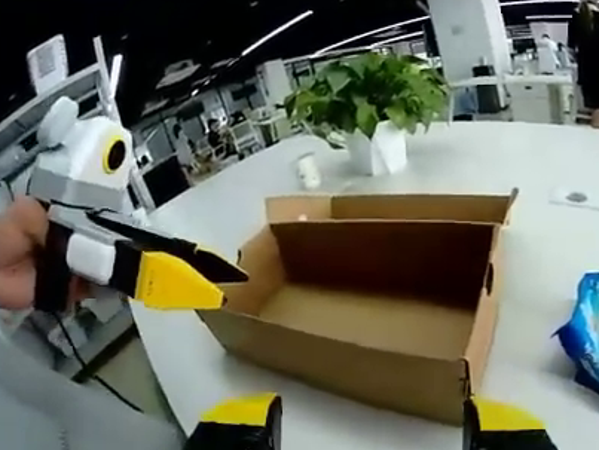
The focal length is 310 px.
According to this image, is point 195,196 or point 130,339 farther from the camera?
point 130,339

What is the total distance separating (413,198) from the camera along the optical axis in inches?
17.47

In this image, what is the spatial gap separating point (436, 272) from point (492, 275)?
100mm

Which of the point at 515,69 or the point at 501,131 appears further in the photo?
the point at 515,69

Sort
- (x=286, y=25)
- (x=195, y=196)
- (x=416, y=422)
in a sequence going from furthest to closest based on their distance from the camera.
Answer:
(x=286, y=25)
(x=195, y=196)
(x=416, y=422)

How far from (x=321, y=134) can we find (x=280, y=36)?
19.248 feet

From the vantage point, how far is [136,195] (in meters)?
2.101

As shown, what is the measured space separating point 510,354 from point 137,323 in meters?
0.580

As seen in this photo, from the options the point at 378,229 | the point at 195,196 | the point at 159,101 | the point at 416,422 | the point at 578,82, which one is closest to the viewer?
the point at 416,422

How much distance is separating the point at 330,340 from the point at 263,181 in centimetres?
91.1

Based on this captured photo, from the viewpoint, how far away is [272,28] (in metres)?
5.090

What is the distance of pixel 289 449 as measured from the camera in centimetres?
21.6

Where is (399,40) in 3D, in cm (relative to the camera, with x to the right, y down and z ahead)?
(174.6, -373.6, 527.3)

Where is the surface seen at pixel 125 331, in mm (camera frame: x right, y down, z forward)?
(-1401, 766, 2087)

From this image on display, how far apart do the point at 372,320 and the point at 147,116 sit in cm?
650.8

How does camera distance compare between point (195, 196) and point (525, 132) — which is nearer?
point (525, 132)

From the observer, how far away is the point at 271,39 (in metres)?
5.503

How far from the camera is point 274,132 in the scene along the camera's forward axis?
5.343 m

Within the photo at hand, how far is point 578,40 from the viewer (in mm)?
1420

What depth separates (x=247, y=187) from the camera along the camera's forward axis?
1.082 meters

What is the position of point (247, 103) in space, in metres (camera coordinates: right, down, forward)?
(-1.166, -2.507, 6.146)

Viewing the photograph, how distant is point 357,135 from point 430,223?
0.464 metres

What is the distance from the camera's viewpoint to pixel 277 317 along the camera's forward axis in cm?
38.0
